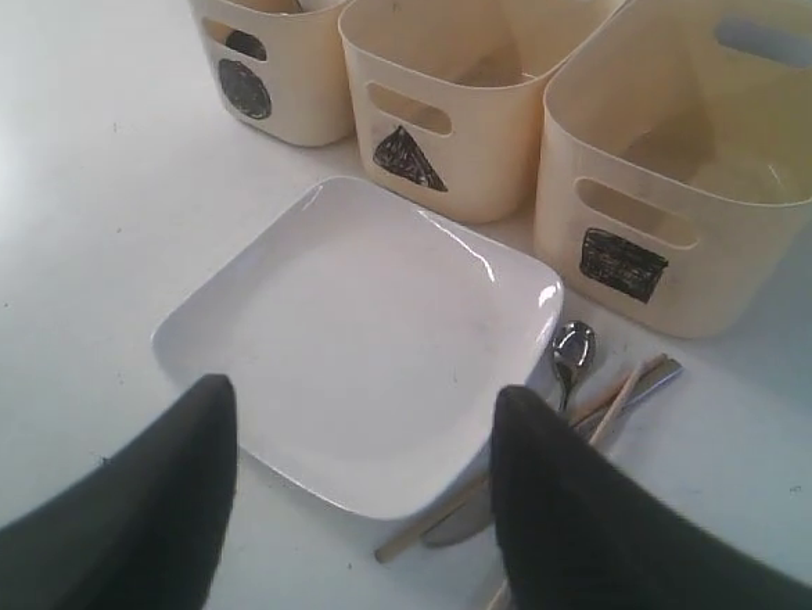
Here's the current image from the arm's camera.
Input: Say whether the large square white plate located at (x=370, y=326) is less than 20 cm from the pincer tips. Reply YES or NO.
Output: NO
